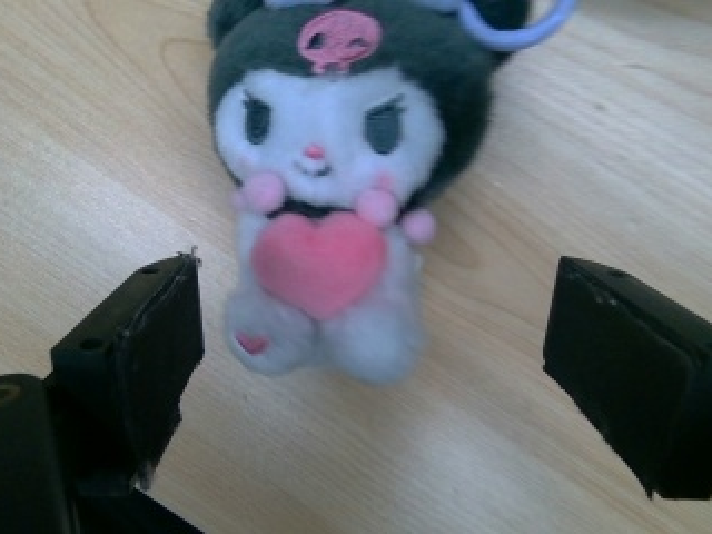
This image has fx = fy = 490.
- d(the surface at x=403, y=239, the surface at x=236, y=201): 40 mm
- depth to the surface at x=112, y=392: 64 mm
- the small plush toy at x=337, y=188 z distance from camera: 114 mm
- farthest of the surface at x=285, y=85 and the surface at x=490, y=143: the surface at x=490, y=143
